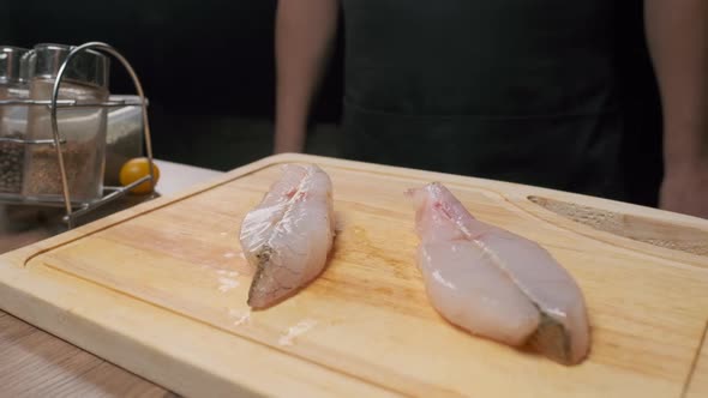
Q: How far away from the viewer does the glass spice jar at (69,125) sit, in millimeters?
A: 580 millimeters
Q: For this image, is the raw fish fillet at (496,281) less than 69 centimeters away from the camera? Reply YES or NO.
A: YES
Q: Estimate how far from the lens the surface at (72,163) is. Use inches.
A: 22.9 inches
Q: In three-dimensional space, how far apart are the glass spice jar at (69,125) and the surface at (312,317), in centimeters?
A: 24.7 centimeters
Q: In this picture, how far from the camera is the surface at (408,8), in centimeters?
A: 76.5 centimeters
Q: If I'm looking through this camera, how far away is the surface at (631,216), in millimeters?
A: 548 millimeters
